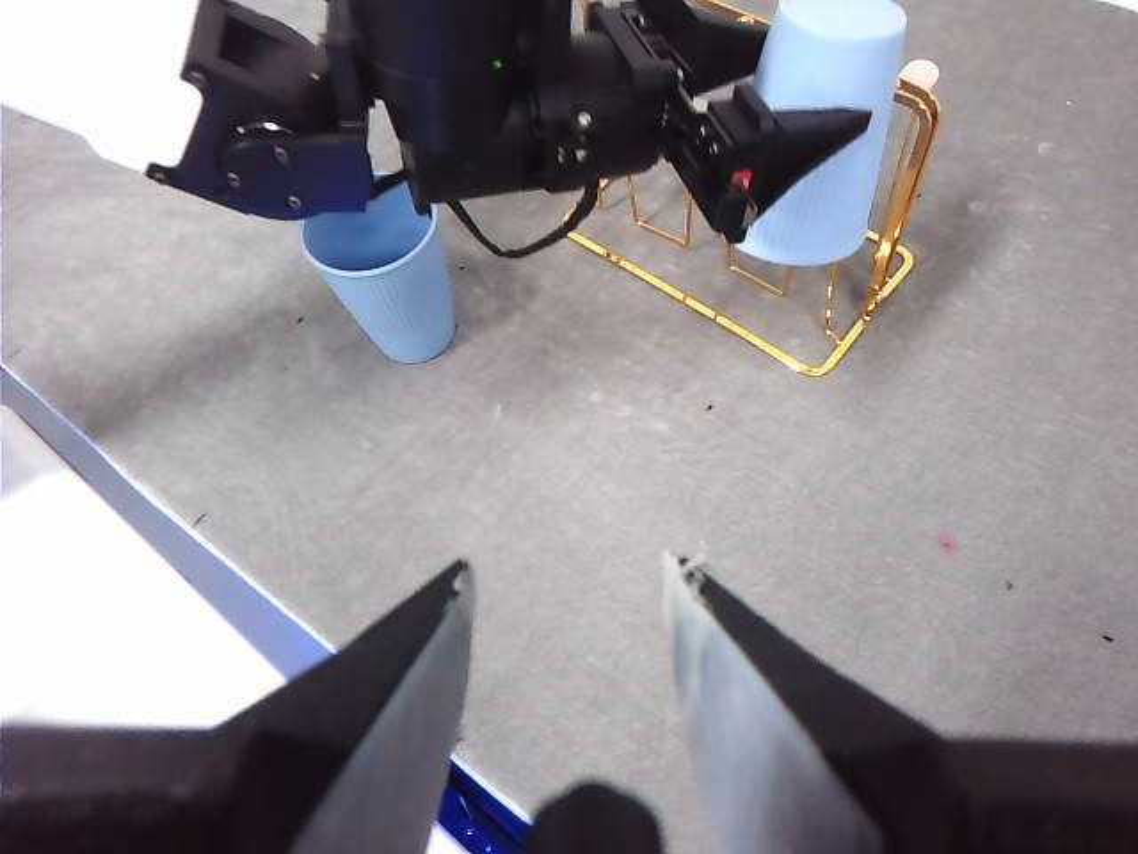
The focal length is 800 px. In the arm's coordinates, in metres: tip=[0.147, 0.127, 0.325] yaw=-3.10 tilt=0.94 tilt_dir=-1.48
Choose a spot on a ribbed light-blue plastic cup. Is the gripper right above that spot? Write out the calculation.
Ribbed light-blue plastic cup: pixel (381, 289)
Where the gripper would land: (613, 821)
Offset right in the picture: about -0.130 m
Offset up in the picture: about 0.267 m
Picture right, in the arm's axes = (cos(yaw), sin(yaw)) = (cos(-3.10), sin(-3.10)) = (-0.999, -0.042)
Picture up, in the arm's axes = (-sin(yaw), cos(yaw)) = (0.042, -0.999)
Move = offset right * picture right + offset up * picture up = -0.130 * (-0.999, -0.042) + 0.267 * (0.042, -0.999) = (0.141, -0.261) m
Goal = tip + move = (0.147, 0.127) + (0.141, -0.261) = (0.288, -0.134) m
Distance to move = sqrt(0.141^2 + (-0.261)^2) = 0.297 m
Lined up (within 0.02 m)? 0.297 >= 0.02, so no
